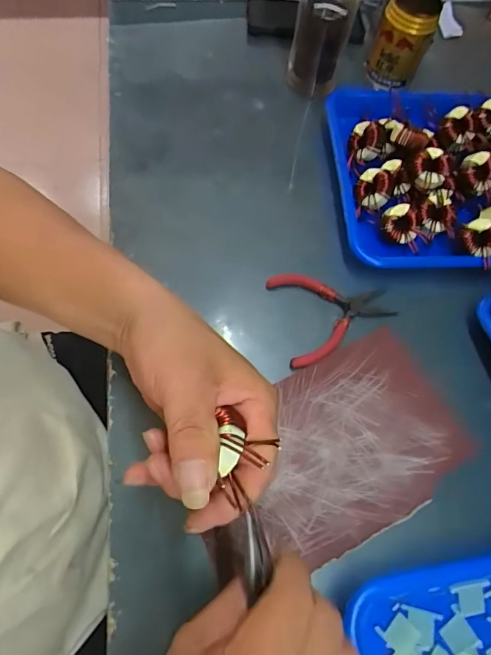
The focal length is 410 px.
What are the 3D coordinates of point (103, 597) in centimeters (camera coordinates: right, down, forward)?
(-12.4, 23.6, 36.2)

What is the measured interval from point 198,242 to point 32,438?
9.45 inches

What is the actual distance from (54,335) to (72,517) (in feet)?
0.73

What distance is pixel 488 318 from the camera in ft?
1.27

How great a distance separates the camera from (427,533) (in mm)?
330

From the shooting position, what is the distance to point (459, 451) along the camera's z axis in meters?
0.35

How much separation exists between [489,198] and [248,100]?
0.31m

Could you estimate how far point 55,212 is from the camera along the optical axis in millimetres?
319

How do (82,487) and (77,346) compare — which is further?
(77,346)

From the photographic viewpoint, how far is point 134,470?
23.9 centimetres

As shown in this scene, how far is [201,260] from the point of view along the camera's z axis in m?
0.43

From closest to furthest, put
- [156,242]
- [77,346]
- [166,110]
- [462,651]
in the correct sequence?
[462,651] → [156,242] → [77,346] → [166,110]

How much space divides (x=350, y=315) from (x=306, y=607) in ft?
0.83

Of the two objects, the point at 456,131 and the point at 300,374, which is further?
the point at 456,131

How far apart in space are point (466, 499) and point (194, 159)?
16.95 inches

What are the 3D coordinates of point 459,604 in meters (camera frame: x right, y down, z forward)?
(0.152, 0.198, 0.296)

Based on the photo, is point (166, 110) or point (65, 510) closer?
point (65, 510)

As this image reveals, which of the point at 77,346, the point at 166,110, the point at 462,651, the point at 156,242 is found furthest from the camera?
the point at 166,110

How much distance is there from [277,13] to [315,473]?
65.0 cm

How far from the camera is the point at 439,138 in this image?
1.581ft

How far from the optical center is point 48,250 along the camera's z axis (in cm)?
28.9

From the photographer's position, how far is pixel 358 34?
1.853ft

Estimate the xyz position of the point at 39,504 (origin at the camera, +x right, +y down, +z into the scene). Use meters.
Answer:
(-0.144, 0.124, 0.290)
